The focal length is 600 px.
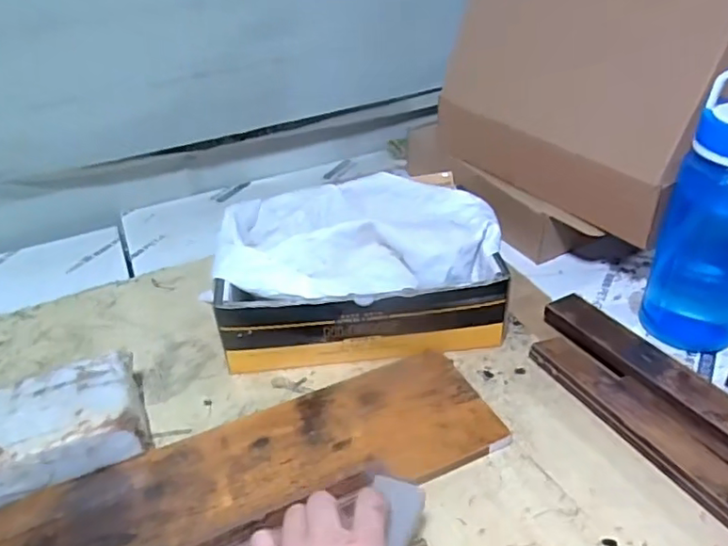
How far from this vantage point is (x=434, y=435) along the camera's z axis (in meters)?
0.568

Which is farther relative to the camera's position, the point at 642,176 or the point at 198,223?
the point at 198,223

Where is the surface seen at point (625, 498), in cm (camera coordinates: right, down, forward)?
(22.2, 19.1, 51.5)

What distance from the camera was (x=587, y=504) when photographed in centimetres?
51.0

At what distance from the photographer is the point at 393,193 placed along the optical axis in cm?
71.9

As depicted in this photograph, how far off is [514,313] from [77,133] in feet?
2.298

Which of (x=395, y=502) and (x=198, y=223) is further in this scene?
(x=198, y=223)

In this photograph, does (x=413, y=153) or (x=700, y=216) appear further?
(x=413, y=153)

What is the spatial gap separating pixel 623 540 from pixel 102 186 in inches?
33.84

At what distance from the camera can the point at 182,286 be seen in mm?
797

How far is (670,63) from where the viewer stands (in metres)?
0.777

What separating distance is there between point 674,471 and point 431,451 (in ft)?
0.672

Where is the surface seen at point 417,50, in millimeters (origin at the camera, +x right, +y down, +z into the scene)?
(91, -377, 1022)

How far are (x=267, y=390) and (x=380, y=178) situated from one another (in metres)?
0.282

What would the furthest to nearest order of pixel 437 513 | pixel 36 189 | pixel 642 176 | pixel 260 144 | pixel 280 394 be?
pixel 260 144 → pixel 36 189 → pixel 642 176 → pixel 280 394 → pixel 437 513

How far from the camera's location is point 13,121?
0.877 meters

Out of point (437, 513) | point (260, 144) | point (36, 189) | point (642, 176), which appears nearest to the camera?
point (437, 513)

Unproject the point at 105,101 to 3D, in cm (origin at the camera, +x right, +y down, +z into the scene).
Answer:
(-39.6, -26.3, 91.3)

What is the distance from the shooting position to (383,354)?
2.152 ft

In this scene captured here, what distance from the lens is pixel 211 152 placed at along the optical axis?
1000 mm

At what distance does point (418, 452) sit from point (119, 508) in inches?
10.51

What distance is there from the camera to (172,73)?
915 millimetres

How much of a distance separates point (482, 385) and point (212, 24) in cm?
66.6
